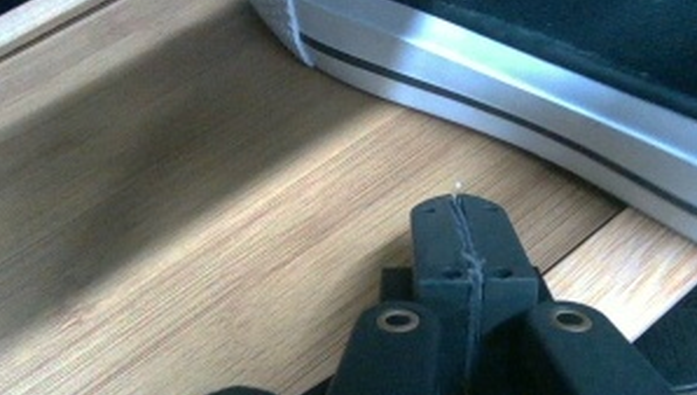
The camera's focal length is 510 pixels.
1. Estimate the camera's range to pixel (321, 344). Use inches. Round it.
~4 in
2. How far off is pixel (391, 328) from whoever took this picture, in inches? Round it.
~3 in
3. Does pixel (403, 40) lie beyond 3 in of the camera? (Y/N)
Y
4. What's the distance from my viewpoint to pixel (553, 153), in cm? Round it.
~11 cm
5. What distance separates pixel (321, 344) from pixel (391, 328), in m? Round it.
~0.04 m
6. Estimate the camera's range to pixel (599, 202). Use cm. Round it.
~11 cm
